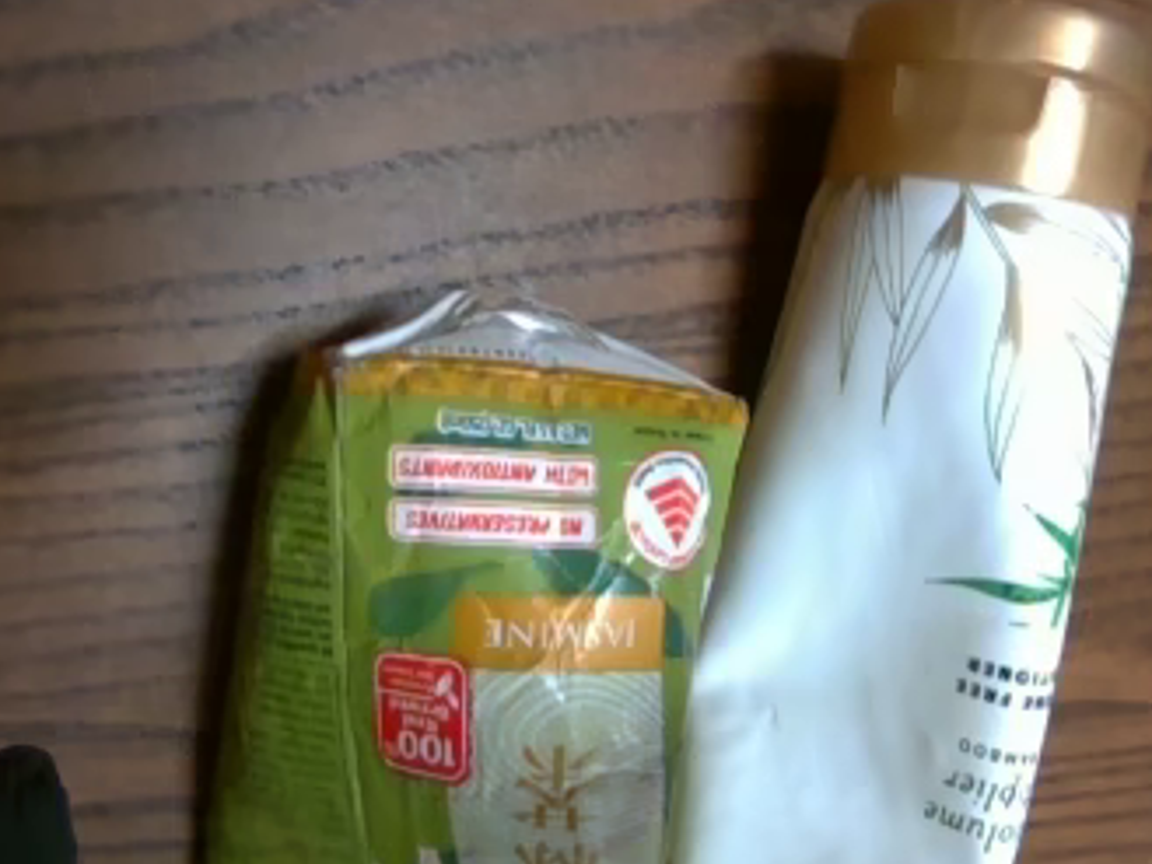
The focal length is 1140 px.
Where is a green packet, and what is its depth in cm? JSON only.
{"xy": [498, 456], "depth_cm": 13.1}
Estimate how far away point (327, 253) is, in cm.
16.6
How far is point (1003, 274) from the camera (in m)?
0.158
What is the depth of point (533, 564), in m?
0.132
